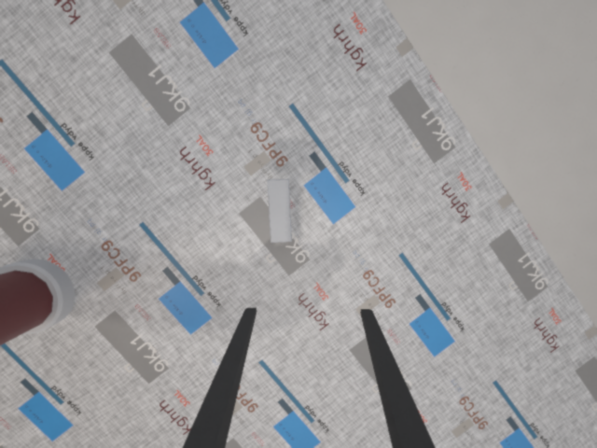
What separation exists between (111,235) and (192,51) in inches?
9.76

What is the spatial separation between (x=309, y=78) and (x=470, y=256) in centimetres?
31.8

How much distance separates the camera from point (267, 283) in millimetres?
324

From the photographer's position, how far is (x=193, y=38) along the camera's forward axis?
0.29 metres

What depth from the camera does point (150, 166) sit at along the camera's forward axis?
30.3cm

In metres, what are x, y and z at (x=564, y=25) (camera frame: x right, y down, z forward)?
(1.262, -0.939, 1.153)

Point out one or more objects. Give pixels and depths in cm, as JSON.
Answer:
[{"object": "block", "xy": [279, 210], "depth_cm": 30.0}]

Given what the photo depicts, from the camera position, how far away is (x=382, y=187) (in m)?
0.32

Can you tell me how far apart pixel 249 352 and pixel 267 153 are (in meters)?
0.27

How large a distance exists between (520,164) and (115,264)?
5.411 ft

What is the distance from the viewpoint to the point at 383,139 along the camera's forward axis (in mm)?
313

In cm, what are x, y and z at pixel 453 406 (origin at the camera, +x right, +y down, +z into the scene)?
(22.7, 26.7, 35.6)

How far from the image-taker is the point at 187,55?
292 millimetres

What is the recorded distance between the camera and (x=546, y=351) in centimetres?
35.4

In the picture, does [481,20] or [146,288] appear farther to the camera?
[481,20]

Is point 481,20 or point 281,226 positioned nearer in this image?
point 281,226

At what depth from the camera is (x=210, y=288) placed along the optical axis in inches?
12.66

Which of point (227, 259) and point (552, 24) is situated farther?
point (552, 24)
